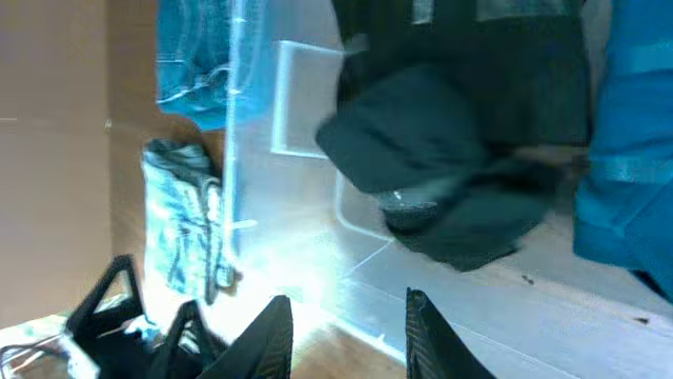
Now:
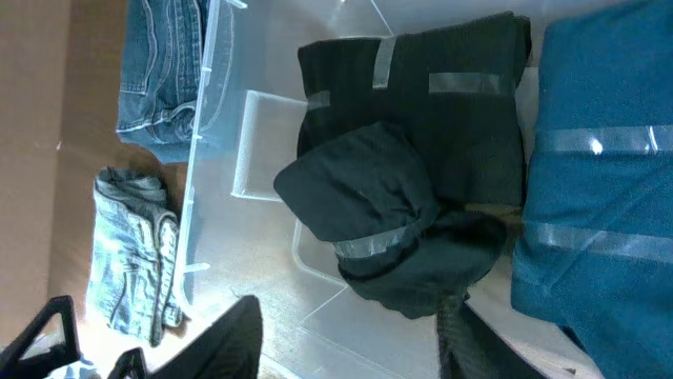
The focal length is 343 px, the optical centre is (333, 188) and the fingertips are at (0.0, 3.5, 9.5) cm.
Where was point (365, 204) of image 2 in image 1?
[406, 154]
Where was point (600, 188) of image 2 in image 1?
out of view
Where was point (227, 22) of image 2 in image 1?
out of view
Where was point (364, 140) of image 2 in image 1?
[404, 86]
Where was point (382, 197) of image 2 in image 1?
[423, 146]
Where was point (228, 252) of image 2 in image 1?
[272, 212]
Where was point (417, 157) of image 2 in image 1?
[461, 100]
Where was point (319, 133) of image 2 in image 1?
[358, 81]
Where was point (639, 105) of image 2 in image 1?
out of view
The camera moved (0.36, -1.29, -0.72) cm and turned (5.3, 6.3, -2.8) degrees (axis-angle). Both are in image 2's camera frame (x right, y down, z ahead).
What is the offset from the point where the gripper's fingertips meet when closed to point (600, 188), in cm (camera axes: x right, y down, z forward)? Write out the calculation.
Same point in image 1: out of view, so can't triangulate
Depth by eye ~ 18.8 cm
Right of the camera ~ 14.9 cm
Down from the camera ~ 0.0 cm
From the fingertips = (right, down, depth) - fingertips = (14.9, 0.0, 18.8) - (0.0, 3.5, 9.5) = (14.9, -3.5, 9.3) cm
Is that point where the fingertips would close? no
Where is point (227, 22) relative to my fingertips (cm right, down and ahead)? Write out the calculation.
Same point in image 1: out of view, so can't triangulate
Depth by eye ~ 25.7 cm
Right of the camera = (x - centre x) * depth / focal length = (227 - 333) * 25.7 / 343 = -7.9 cm
Down from the camera = (y - centre y) * depth / focal length = (22 - 188) * 25.7 / 343 = -12.4 cm
From the fingertips = (right, down, depth) - fingertips = (-7.9, -12.4, 25.7) - (0.0, 3.5, 9.5) = (-7.9, -15.9, 16.2) cm
Is that point where the fingertips would close? no
